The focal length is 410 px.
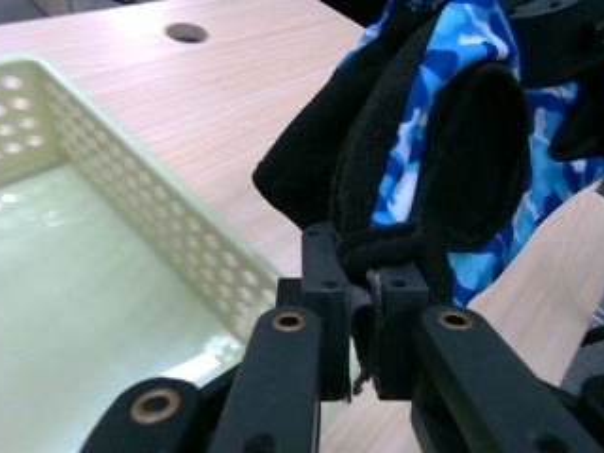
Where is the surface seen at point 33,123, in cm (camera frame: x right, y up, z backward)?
(-19.5, 7.5, -30.0)

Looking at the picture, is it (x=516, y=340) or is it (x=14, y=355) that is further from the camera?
(x=516, y=340)

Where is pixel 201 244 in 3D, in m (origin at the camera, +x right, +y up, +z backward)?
(-0.057, -0.010, -0.234)

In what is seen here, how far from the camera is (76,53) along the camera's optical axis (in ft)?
1.383

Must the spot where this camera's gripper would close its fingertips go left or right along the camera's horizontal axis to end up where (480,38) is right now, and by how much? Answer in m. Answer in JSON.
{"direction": "right", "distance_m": 0.034}

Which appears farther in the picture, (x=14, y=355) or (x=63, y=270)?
(x=63, y=270)

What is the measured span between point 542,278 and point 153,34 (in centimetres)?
48.1

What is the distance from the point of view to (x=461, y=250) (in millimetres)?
131

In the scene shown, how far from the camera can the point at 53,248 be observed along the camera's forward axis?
0.910ft

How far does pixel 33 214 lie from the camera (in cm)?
29.0

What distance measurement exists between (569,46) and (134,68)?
16.28 inches

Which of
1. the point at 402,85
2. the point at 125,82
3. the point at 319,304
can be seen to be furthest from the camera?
the point at 125,82

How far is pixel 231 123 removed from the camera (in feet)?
1.310

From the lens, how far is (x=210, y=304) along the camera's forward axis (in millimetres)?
264

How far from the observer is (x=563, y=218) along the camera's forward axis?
406 millimetres

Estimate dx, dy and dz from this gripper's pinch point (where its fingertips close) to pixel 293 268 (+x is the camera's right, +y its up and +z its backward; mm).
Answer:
(-19, -24, -192)

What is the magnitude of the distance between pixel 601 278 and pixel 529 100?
12.50 inches

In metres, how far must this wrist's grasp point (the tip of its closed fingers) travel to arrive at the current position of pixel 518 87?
0.068

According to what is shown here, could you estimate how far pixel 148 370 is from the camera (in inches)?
9.44

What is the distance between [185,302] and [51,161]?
164mm

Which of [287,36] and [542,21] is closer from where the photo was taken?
[542,21]

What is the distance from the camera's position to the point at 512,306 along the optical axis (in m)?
0.324

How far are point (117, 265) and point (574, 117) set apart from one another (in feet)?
0.875

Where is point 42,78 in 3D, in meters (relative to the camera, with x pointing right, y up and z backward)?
(-0.174, 0.100, -0.278)

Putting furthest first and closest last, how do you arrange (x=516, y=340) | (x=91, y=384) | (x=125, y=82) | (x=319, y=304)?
(x=125, y=82) → (x=516, y=340) → (x=91, y=384) → (x=319, y=304)

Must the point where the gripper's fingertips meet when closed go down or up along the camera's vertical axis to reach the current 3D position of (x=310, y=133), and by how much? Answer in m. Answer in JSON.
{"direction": "up", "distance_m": 0.038}

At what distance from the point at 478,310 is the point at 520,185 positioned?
8.19 inches
